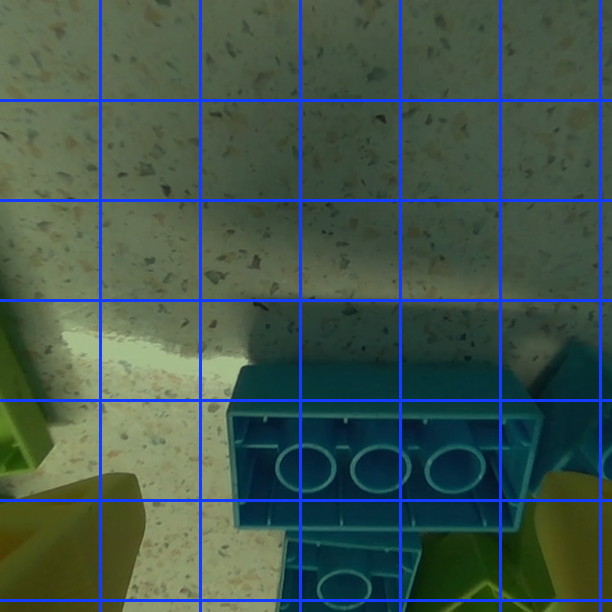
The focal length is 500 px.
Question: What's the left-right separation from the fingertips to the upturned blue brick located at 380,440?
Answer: Right by 0.9 centimeters

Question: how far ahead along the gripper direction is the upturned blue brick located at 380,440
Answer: 1.4 centimeters

